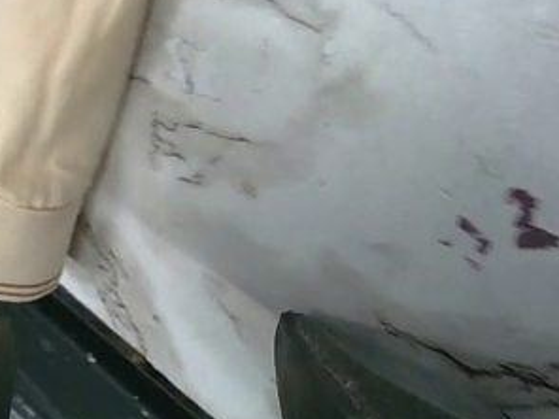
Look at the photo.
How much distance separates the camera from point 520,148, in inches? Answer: 4.2 inches or so.
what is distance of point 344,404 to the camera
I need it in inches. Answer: Somewhere near 3.8 inches.
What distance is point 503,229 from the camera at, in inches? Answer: Looks like 4.5 inches.
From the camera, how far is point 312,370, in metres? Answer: Roughly 0.114 metres.
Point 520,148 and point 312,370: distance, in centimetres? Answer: That's roughly 4.4 centimetres.
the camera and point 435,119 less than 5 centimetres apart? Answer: No.
